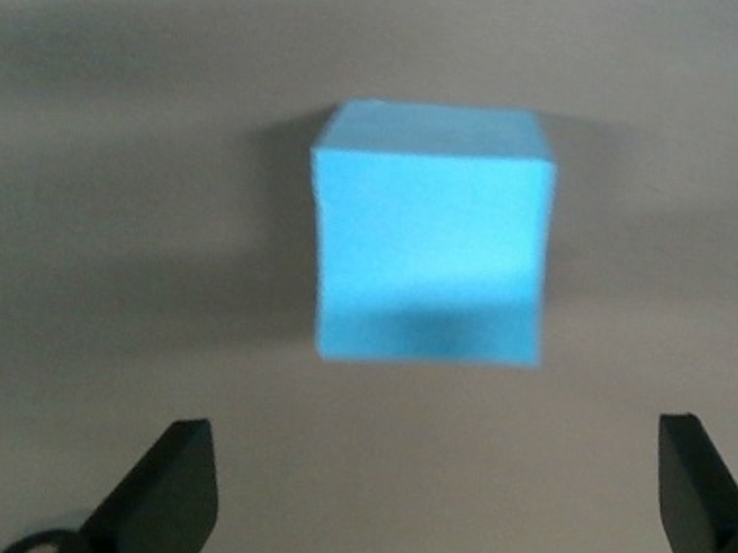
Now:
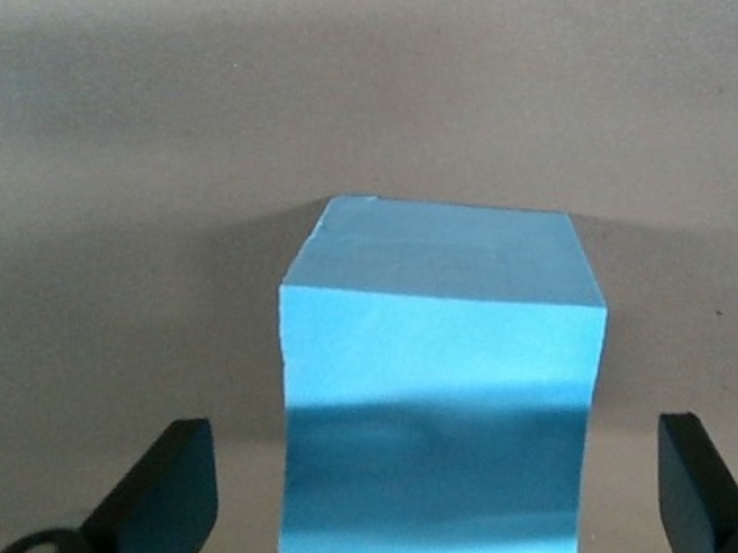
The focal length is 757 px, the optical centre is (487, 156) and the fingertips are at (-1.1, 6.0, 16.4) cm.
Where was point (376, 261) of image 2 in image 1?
[384, 137]
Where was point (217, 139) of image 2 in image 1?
[252, 57]
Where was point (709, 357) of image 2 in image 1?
[648, 224]
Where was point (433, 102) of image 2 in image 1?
[422, 24]
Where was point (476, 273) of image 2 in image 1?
[460, 144]
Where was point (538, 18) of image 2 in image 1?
out of view
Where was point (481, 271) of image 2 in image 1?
[464, 143]
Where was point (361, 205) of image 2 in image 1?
[369, 105]
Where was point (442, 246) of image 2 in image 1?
[433, 128]
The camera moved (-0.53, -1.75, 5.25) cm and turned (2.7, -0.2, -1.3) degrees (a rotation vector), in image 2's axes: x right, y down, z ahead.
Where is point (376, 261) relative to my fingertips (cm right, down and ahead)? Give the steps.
Same point in image 1: (384, 137)
Lens distortion: small
Corrected for the turn = (384, 137) rotated by (-2.7, 0.2, 1.3) degrees = (387, 170)
Disparity in y = 170 − 261 = -91 px
Pixels from centre = 170 − 156 = 14 px
Depth = (focal length × move down − pixels from centre × move ahead) / disparity = (757 × (-1.75) − 14 × 5.25) / (-91) = (-1324.75 − 73.5) / (-91) = -1398.25 / (-91) = 15.4 cm
Right of the camera = (x − centre x) × depth / focal length = (376 − 487) × 15.4 / 757 = -2.3 cm
Down from the camera = (y − centre y) × depth / focal length = (261 − 156) × 15.4 / 757 = 2.1 cm
From the fingertips = (right, down, depth) − fingertips = (-2.3, 2.1, 15.4) − (-1.1, 6.0, 16.4) = (-1.2, -3.9, -1.0) cm
Between the fingers? no
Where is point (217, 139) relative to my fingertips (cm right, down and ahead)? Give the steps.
Same point in image 1: (252, 57)
Lens distortion: small
Corrected for the turn = (252, 57) rotated by (-2.7, 0.2, 1.3) degrees = (258, 88)
Disparity in y = 88 − 139 = -51 px
Pixels from centre = 88 − 156 = -68 px
Depth = (focal length × move down − pixels from centre × move ahead) / disparity = (757 × (-1.75) − (-68) × 5.25) / (-51) = (-1324.75 − (-357)) / (-51) = -967.75 / (-51) = 19.0 cm
Right of the camera = (x − centre x) × depth / focal length = (217 − 487) × 19.0 / 757 = -6.8 cm
Down from the camera = (y − centre y) × depth / focal length = (139 − 156) × 19.0 / 757 = -0.4 cm
From the fingertips = (right, down, depth) − fingertips = (-6.8, -0.4, 19.0) − (-1.1, 6.0, 16.4) = (-5.7, -6.4, 2.6) cm
Between the fingers? no
